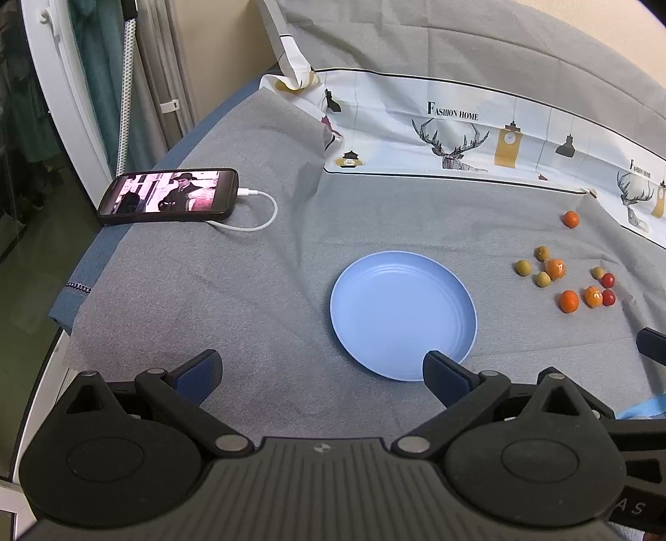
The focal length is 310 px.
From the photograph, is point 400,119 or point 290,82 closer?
point 290,82

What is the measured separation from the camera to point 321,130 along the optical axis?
47.9cm

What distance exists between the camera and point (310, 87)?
52.8 centimetres

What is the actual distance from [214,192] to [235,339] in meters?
0.158

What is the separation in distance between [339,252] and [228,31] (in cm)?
80.0

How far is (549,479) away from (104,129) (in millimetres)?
1041

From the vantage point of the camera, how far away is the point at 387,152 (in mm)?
657

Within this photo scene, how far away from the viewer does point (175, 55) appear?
70.3 centimetres

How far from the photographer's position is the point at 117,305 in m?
0.231

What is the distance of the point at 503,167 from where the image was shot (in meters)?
0.631

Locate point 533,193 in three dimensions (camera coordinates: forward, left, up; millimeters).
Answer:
(561, -465, 190)

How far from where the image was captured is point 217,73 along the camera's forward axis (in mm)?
798

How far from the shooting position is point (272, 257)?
14.24 inches

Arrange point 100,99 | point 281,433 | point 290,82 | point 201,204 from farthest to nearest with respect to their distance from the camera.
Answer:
point 100,99
point 290,82
point 201,204
point 281,433

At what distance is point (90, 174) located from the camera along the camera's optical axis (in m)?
0.771

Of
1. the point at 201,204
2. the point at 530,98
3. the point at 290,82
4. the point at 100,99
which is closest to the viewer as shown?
the point at 201,204

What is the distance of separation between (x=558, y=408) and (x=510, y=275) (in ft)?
1.486

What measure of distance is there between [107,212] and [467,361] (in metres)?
0.476

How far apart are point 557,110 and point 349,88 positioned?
0.504 meters

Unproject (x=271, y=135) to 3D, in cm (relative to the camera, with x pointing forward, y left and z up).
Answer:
(42.8, 8.2, 21.6)

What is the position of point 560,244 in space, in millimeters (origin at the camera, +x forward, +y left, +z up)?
(491, -475, 68)

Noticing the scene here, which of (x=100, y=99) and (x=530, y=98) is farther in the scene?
(x=100, y=99)
